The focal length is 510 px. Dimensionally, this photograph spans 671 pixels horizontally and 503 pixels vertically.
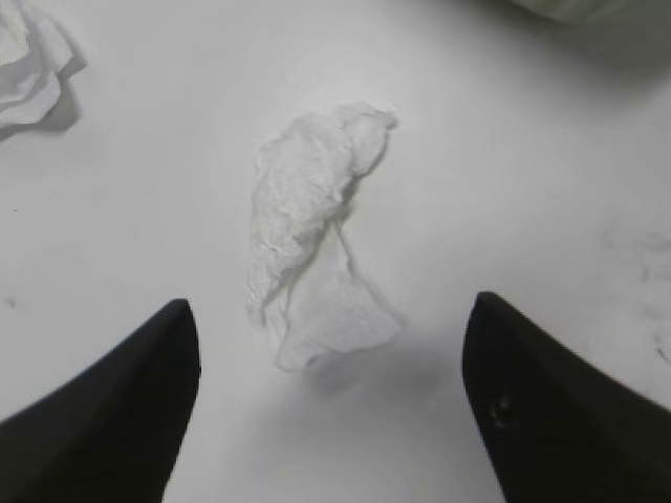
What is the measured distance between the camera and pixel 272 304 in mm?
222

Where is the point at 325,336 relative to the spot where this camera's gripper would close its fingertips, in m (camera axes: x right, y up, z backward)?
(-0.004, -0.019, -0.096)

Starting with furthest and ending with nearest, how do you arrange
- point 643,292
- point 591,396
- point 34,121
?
1. point 34,121
2. point 643,292
3. point 591,396

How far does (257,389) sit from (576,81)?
192 mm

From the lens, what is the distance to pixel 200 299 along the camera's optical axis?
239 mm

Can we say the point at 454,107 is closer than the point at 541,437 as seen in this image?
No

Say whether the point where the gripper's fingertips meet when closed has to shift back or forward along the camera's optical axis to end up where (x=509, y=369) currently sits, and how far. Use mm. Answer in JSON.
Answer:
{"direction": "back", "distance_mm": 25}

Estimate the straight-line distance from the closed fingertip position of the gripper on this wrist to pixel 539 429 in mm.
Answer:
51

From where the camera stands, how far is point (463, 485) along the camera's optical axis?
227 millimetres

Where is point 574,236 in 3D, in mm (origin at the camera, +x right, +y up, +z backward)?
(99, -2, -216)

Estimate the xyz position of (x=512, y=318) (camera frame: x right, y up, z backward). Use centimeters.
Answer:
(3.5, -1.7, -10.5)

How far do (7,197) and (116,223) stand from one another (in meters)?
0.058

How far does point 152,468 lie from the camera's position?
9.4 cm

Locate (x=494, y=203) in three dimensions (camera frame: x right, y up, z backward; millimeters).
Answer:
(67, 12, -220)

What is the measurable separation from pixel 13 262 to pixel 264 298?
134mm

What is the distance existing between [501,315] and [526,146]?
0.433 ft

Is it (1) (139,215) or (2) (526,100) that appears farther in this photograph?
(1) (139,215)

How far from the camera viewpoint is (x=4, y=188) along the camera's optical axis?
0.825 ft

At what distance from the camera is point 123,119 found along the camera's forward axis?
0.241m

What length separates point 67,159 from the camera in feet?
0.807

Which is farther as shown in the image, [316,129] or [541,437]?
[316,129]

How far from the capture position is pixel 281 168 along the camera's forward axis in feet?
0.712

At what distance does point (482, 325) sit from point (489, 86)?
0.142m

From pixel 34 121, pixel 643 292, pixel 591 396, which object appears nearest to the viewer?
pixel 591 396

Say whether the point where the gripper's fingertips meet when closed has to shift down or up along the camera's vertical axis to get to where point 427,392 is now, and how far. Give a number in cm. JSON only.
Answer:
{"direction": "down", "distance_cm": 4.5}

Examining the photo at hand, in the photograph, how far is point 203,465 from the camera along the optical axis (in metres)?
0.243

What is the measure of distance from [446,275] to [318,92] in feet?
0.322
